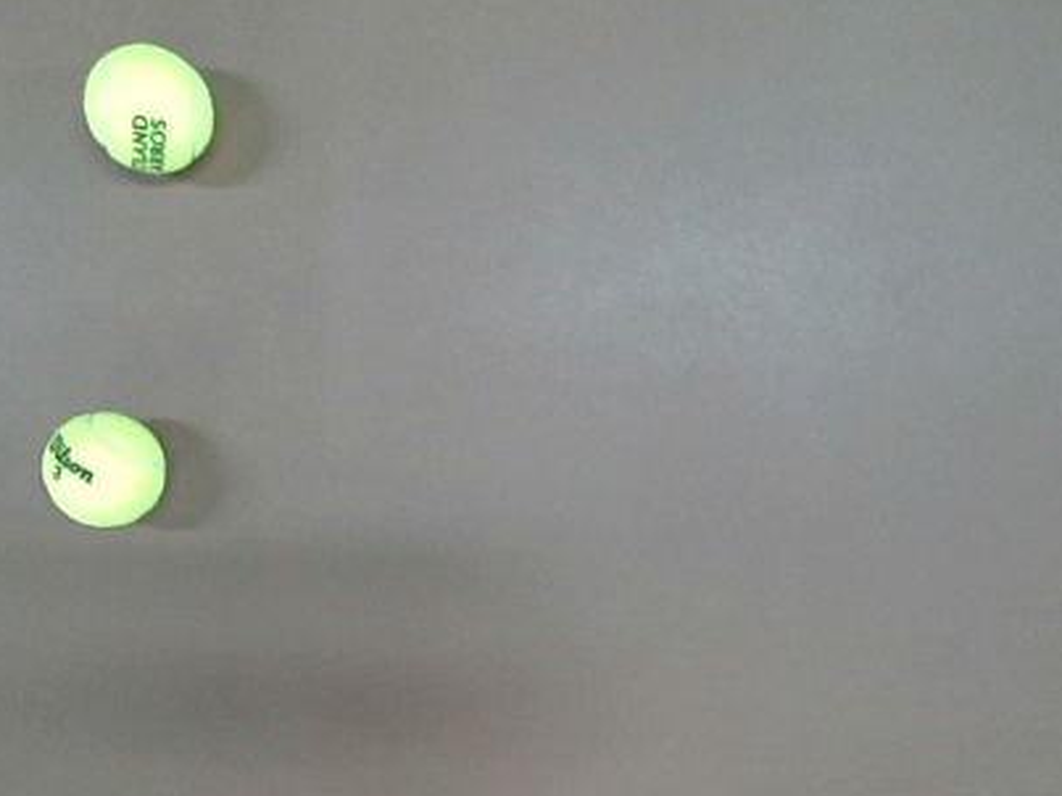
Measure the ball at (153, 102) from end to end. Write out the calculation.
True size ≈ 6.5 cm
Opposite edges: (106, 150), (189, 67)
Apparent size = √((189 − 106)² + (150 − 67)²) = 117 px
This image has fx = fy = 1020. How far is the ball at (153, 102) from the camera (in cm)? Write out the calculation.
Distance from the camera = focal length × true size / apparent size = 1020 × 6.5 / 117 = 56.7 cm
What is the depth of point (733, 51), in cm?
59.7
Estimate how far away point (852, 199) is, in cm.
61.0
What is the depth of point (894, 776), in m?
0.67
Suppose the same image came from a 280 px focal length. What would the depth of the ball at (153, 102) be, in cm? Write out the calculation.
Distance from the camera = focal length × true size / apparent size = 280 × 6.5 / 117 = 15.6 cm
